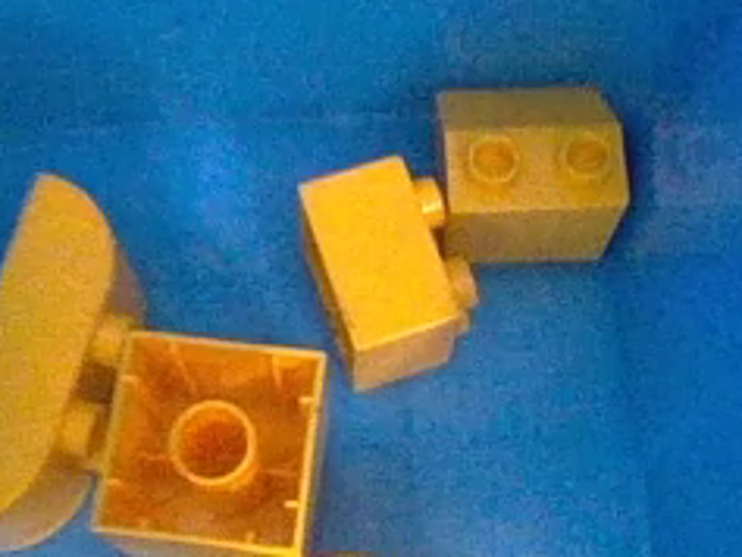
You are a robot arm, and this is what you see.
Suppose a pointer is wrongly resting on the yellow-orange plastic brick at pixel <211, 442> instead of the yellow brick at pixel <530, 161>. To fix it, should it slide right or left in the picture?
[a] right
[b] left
[a]
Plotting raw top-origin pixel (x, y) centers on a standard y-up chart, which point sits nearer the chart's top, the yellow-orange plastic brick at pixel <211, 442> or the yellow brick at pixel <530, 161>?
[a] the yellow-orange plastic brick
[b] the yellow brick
[a]
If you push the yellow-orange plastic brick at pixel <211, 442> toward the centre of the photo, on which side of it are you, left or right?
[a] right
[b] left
[b]
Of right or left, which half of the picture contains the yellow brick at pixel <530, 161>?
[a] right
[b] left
[a]
